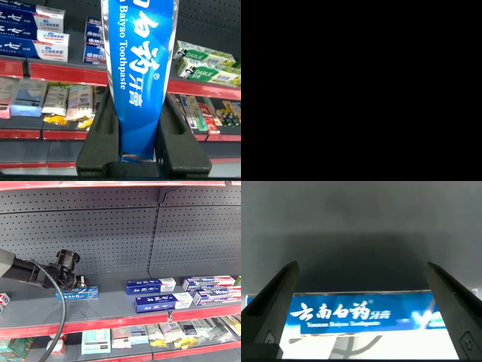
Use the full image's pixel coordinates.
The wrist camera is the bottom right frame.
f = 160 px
In this picture, how far from the camera is the shelved toothpaste box seen at 355,312? A rough figure will do. Don't use digits.
Answer: sixteen centimetres
If you measured straight from pixel 293,331 to the shelved toothpaste box seen at 355,312 with a ruler, what would you get? A rough figure will do. Don't use digits.
Answer: six centimetres
Which lies at the greater depth: pixel 271,190 or pixel 477,324?
Answer: pixel 271,190
Taking depth into account, what's the distance between pixel 477,324 and pixel 396,250? A rough figure will do. Don't use digits.
Answer: thirteen centimetres
Range to pixel 396,250? A rough figure will do. Don't use digits.
Answer: nineteen centimetres
camera to pixel 293,331 longer than camera to pixel 260,340? (Y/N)
Answer: Y
Camera distance of pixel 365,350? A rough figure will do. Don't use digits.
Answer: eighteen centimetres
